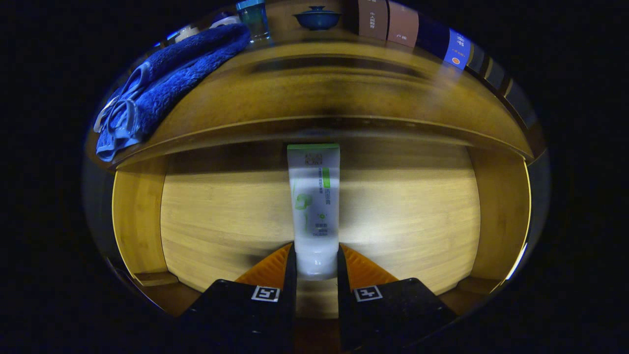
Question: I'd like the distance from the camera to the open drawer located at (408, 216).
Answer: 6.0 inches

Question: What is the direct line distance between the spot at pixel (198, 185) and the open drawer located at (408, 216)?
Answer: 10.0 inches

Question: What's the distance to the spot at pixel (281, 192) from the camera position?
Answer: 6.4 inches

Question: If I drew a straight line from the spot at pixel (284, 286) to the spot at pixel (208, 187), how long would it be?
Answer: 6.3 inches

Question: From the camera's viewpoint, is the spot at pixel (208, 187) closer in than the spot at pixel (305, 252)?
Answer: Nope

